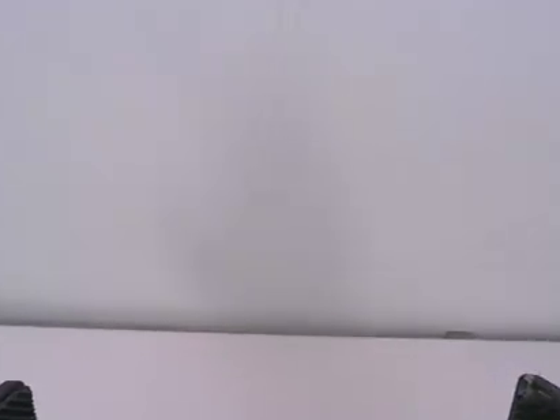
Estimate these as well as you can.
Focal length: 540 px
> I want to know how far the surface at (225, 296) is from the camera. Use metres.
0.47 m
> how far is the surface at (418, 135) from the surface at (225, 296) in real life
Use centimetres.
22 cm
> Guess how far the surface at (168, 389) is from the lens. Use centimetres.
43 cm
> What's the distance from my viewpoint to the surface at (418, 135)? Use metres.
0.37 m
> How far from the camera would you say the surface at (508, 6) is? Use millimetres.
315 mm
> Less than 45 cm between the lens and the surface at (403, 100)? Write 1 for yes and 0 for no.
1
